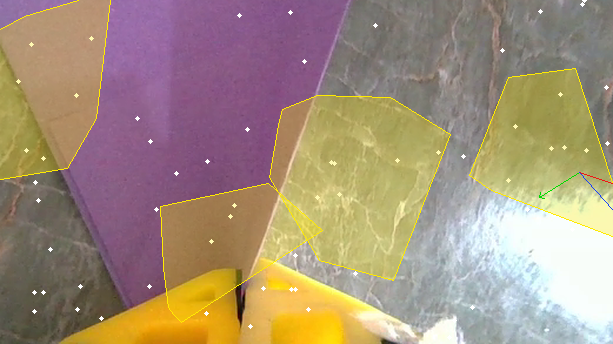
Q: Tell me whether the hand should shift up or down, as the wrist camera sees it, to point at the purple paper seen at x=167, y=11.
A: Up
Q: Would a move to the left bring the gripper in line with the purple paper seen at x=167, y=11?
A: Yes
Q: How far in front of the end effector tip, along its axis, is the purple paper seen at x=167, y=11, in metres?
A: 0.034 metres
